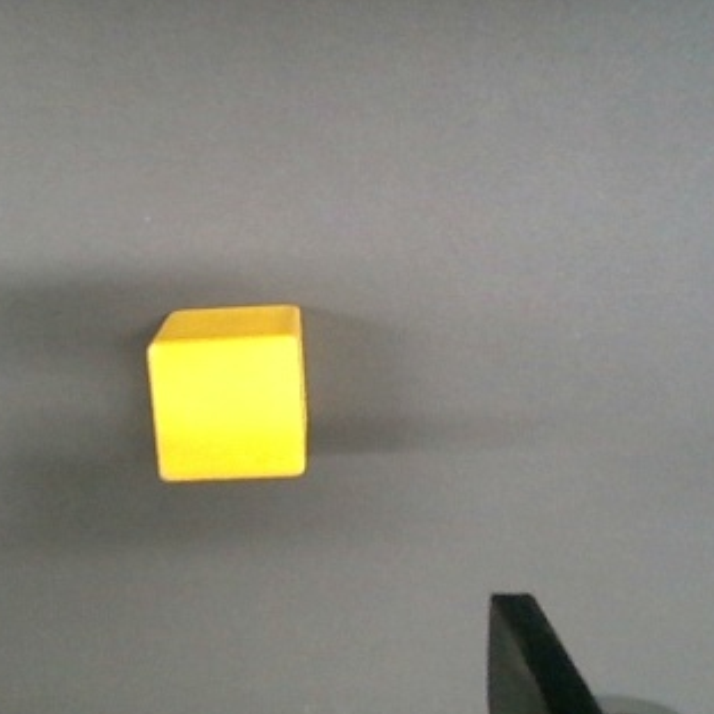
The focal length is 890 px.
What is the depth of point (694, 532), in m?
0.352
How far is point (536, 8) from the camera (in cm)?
31.4
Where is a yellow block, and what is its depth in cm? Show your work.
Pixel: (229, 410)
Edge pixels: (153, 396), (306, 389)
Span in pixels = √((306 − 153)² + (396 − 389)²) = 153 px
Real span ≈ 5.1 cm
Distance from the camera = focal length × real span ÷ span in pixels = 890 × 5.1 ÷ 153 = 29.7 cm
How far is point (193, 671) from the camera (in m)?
0.374
